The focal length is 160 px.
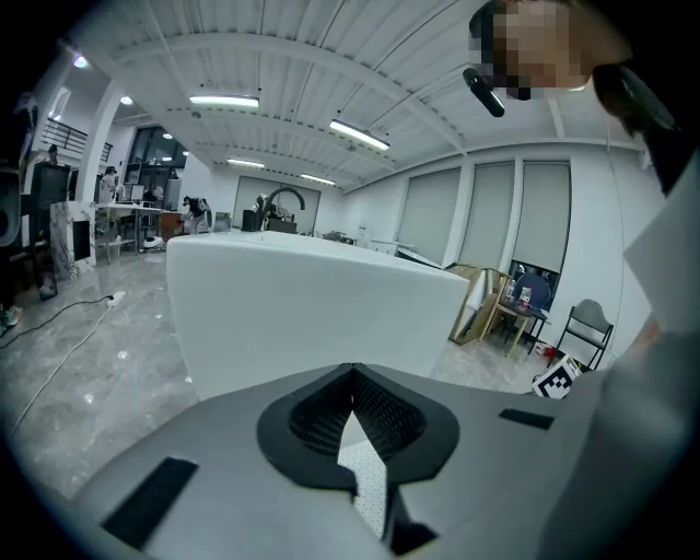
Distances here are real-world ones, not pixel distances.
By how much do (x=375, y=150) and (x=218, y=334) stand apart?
4520 mm

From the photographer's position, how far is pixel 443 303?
0.418 meters

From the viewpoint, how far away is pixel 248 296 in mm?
207

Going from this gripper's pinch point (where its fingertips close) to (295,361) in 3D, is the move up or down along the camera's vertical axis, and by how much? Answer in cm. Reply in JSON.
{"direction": "down", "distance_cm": 8.9}

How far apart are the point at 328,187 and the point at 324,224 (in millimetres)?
1470

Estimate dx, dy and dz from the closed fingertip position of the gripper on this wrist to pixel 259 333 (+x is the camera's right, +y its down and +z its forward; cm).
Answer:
(-14.4, 2.5, 11.8)

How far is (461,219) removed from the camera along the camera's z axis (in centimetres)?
257.6

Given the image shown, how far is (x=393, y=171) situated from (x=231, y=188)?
17.384ft

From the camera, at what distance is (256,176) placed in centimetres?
469.7

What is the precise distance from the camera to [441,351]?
532 mm

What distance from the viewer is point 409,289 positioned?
1.095ft

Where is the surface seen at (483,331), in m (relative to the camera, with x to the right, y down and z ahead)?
(1.304, 0.491, 1.310)

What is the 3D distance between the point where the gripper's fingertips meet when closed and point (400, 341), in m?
0.310

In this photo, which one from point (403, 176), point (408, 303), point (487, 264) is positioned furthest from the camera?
point (403, 176)

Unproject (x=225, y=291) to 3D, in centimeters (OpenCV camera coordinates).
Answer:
(-16.6, 1.4, 19.2)

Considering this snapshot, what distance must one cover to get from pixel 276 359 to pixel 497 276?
1.721 metres

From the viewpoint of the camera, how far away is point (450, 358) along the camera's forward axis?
102.6 centimetres

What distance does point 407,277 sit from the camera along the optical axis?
319 mm

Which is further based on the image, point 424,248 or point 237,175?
point 237,175

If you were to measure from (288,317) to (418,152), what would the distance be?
4282 millimetres

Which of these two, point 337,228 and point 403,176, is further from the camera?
point 337,228

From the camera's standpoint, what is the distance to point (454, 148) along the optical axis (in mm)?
2299

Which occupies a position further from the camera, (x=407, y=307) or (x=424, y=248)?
(x=424, y=248)

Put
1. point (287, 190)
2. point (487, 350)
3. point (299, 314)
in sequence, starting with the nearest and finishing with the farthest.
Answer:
point (299, 314) < point (287, 190) < point (487, 350)

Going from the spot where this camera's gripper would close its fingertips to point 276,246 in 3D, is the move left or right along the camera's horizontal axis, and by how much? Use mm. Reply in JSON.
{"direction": "left", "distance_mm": 107}

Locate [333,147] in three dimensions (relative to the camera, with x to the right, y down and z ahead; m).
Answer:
(-0.408, -3.342, 3.435)

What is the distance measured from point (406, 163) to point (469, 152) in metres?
1.518
